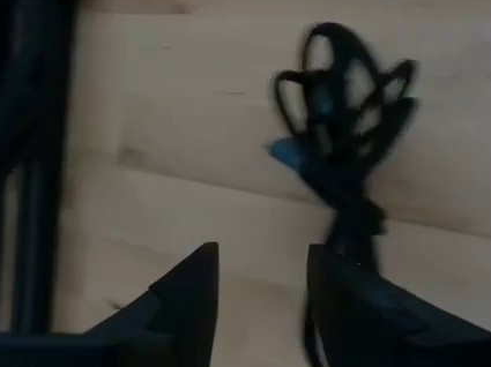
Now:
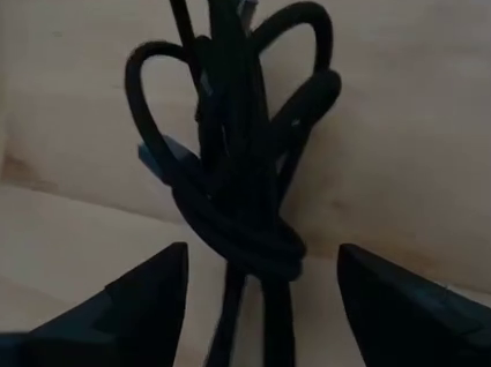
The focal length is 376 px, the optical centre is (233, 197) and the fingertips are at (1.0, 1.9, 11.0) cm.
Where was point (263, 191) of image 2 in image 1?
[362, 177]
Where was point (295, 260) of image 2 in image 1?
[376, 222]
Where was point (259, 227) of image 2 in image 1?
[358, 201]
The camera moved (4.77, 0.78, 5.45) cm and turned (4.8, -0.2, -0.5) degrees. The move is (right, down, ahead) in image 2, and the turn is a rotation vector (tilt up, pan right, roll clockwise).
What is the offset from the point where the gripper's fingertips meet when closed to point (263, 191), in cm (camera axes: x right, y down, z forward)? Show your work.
In image 1: (362, 177)
Lens distortion: small
With the camera's turn undone = (362, 177) rotated by (-4.8, 0.2, 0.5) degrees = (363, 210)
Shift in x = 363 - 263 = 100 px
Pixels from centre = 363 - 233 = 130 px
Depth = (focal length * move right - pixels from centre * move ahead) / shift = (376 * 4.77 - 130 * 5.45) / 100 = (1793.52 - 708.5) / 100 = 1085.02 / 100 = 10.9 cm
Right of the camera = (x - centre x) * depth / focal length = (263 - 233) * 10.9 / 376 = 0.9 cm
Down from the camera = (y - centre y) * depth / focal length = (191 - 197) * 10.9 / 376 = -0.2 cm
Offset = (right, down, depth) - fingertips = (0.9, -0.2, 10.9) - (1.0, 1.9, 11.0) = (-0.1, -2.1, -0.1) cm
Between the fingers? no
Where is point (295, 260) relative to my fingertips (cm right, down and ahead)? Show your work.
In image 1: (376, 222)
Lens distortion: small
With the camera's turn undone = (376, 222) rotated by (-4.8, 0.2, 0.5) degrees = (378, 255)
Shift in x = 378 - 295 = 83 px
Pixels from centre = 378 - 233 = 145 px
Depth = (focal length * move right - pixels from centre * move ahead) / shift = (376 * 4.77 - 145 * 5.45) / 83 = (1793.52 - 790.25) / 83 = 1003.27 / 83 = 12.1 cm
Right of the camera = (x - centre x) * depth / focal length = (295 - 233) * 12.1 / 376 = 2.0 cm
Down from the camera = (y - centre y) * depth / focal length = (260 - 197) * 12.1 / 376 = 2.0 cm
Offset = (right, down, depth) - fingertips = (2.0, 2.0, 12.1) - (1.0, 1.9, 11.0) = (1.0, 0.1, 1.1) cm
Between the fingers? maybe
